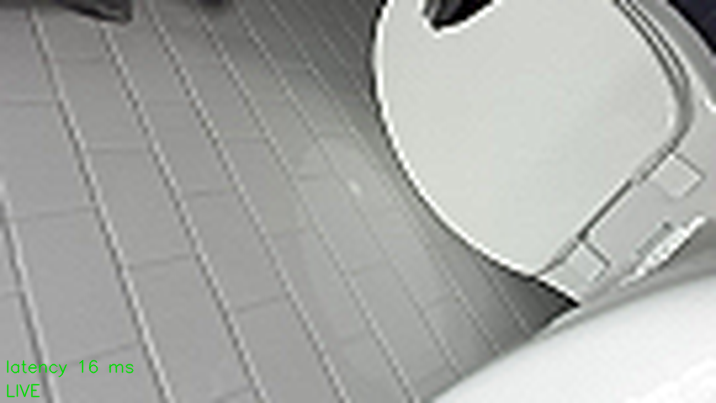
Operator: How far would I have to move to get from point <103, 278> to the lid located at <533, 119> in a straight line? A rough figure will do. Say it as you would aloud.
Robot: forty-eight centimetres
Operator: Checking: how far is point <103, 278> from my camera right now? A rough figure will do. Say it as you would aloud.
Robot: forty-five centimetres
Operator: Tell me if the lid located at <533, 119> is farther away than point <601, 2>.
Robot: yes
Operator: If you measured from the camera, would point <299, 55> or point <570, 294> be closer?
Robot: point <570, 294>
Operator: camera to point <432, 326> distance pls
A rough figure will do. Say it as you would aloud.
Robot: fifty-nine centimetres
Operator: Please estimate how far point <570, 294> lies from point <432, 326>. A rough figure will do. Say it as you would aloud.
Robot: eighteen centimetres
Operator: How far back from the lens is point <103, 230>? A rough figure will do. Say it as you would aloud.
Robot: forty-eight centimetres
